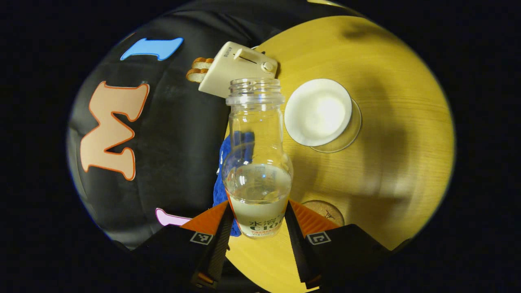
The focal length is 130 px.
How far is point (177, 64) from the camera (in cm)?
28.9
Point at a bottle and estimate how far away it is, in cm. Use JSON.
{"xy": [257, 162], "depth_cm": 8.6}
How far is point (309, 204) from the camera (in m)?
0.165
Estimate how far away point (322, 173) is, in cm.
16.3
